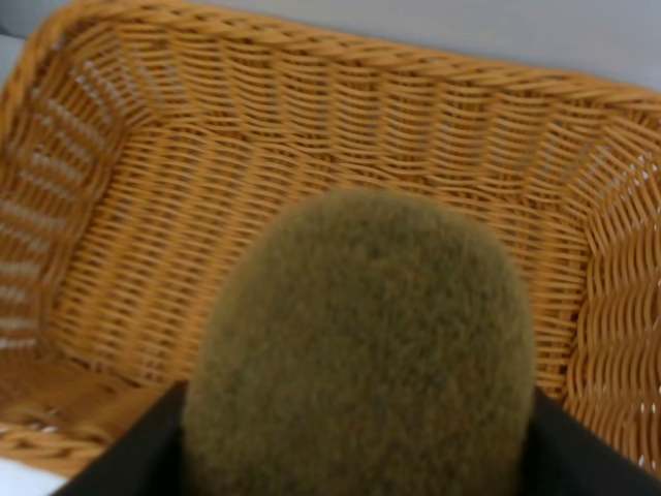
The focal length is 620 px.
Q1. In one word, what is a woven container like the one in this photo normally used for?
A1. Storage

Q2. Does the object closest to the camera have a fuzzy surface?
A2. Yes, its surface looks fuzzy.

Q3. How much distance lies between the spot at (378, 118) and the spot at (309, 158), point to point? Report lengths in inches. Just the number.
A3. 1.7

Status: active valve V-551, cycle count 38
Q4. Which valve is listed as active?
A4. Valve V-551

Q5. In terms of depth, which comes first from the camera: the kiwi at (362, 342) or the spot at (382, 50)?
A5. kiwi at (362, 342)

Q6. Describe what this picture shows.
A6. A fuzzy, brownish-green rounded object is seen close up in front of an otherwise empty-looking woven basket on a pale surface.

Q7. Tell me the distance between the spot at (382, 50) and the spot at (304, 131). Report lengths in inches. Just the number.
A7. 2.2

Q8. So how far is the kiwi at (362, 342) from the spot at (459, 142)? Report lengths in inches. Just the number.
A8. 8.8

